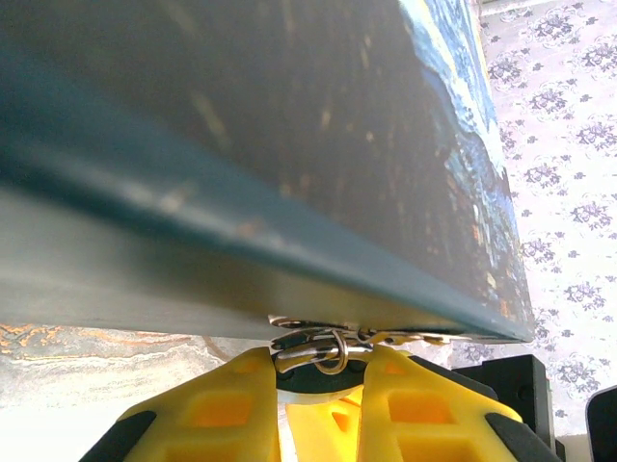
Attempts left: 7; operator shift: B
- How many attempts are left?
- 7 attempts
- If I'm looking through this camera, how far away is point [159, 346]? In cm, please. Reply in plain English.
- It's about 13.8cm away.
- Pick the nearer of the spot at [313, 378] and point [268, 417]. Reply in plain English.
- Pretty sure it's point [268, 417].
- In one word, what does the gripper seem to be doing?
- Grasping
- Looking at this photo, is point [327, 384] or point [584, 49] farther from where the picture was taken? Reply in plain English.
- Looks like point [584, 49].
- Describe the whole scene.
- Yellow gripper fingers close in on a small metal fitting with a ring, at the lower edge of a dark object with blue and yellow painted swirls. A pale marbled surface with brown veins is visible behind it. On the right is a light backdrop with a purple floral pattern.
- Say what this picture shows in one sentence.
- A close-up of yellow gripper fingers at a small metal fitting with a ring, on the edge of a dark object with a painted surface.
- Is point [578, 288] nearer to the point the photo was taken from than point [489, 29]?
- yes
